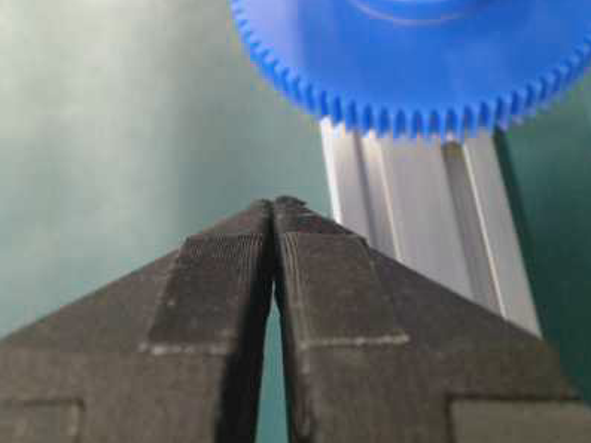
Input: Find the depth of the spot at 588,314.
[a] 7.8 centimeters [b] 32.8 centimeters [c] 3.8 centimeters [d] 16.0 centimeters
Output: [b] 32.8 centimeters
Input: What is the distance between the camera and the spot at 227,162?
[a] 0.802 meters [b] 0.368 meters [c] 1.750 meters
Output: [b] 0.368 meters
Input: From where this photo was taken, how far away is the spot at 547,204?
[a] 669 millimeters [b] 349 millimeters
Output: [b] 349 millimeters
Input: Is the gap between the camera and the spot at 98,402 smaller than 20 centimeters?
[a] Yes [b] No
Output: [a] Yes
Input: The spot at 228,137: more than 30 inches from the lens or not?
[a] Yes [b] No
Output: [b] No
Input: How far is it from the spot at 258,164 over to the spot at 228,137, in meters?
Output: 0.017 meters
